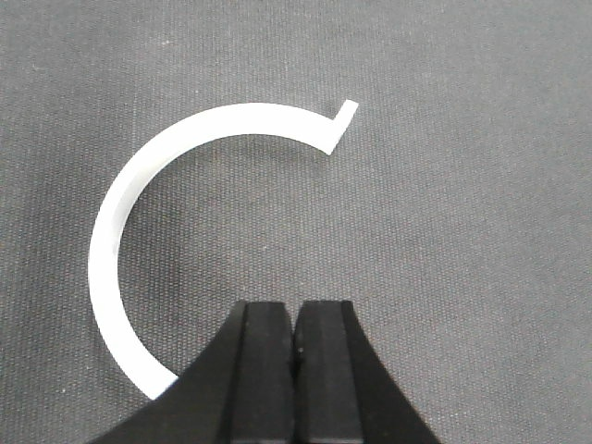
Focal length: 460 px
**How much distance lies between point x=146, y=307 and point x=418, y=49, point to point?
Options: 0.109 m | 0.226 m**
0.226 m

**Need the closer of point x=418, y=49 and point x=146, y=307 to the camera.
Options: point x=146, y=307 | point x=418, y=49**
point x=146, y=307

**What's the depth to point x=302, y=80?
Options: 0.161 m | 0.279 m | 0.483 m**
0.279 m

**What depth would a depth sensor at the camera report for point x=514, y=166?
Options: 0.508 m | 0.282 m | 0.916 m | 0.156 m**
0.282 m

**What depth would a depth sensor at the camera report for point x=397, y=267?
Options: 0.144 m | 0.257 m**
0.257 m

**how far between point x=514, y=166 and point x=302, y=80
Options: 0.056 m | 0.220 m | 0.140 m | 0.089 m**
0.140 m

**What distance separates point x=397, y=267 from point x=309, y=36?
Options: 0.151 m | 0.284 m | 0.080 m | 0.536 m**
0.151 m

